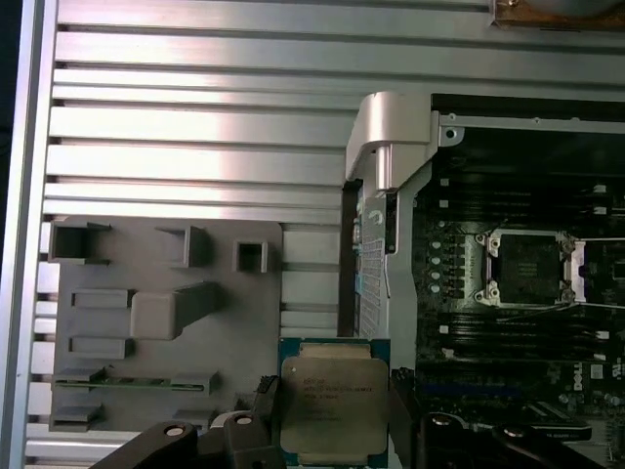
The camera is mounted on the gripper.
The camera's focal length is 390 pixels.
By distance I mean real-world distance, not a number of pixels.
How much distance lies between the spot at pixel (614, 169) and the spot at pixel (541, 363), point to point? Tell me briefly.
I'd say 18.9 cm.
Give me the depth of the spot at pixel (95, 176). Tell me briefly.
I'd estimate 39.1 cm.
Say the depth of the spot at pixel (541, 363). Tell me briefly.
Roughly 36.4 cm.
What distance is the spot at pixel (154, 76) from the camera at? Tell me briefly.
Somewhere near 39.6 cm.
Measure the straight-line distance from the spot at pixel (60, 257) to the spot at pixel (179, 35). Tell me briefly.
25.0 cm
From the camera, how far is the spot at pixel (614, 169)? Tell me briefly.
Maybe 34.1 cm.
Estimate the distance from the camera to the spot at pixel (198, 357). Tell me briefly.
The camera is 37.6 cm from the spot at pixel (198, 357).
